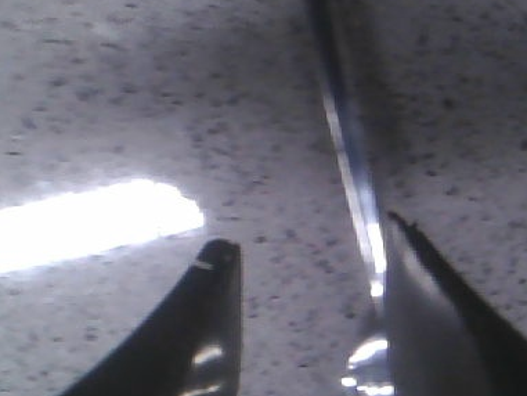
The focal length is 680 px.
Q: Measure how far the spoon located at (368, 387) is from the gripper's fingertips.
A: 10.4 centimeters
